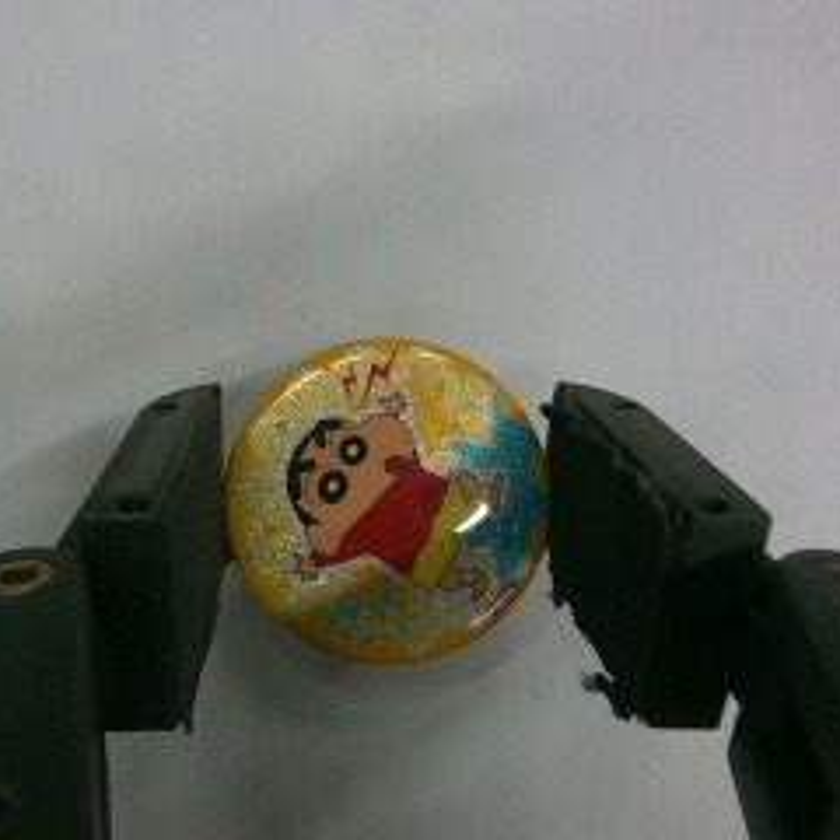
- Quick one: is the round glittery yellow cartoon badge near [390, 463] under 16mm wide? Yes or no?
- No
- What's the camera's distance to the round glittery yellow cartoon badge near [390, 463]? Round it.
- The camera is 9cm from the round glittery yellow cartoon badge near [390, 463].
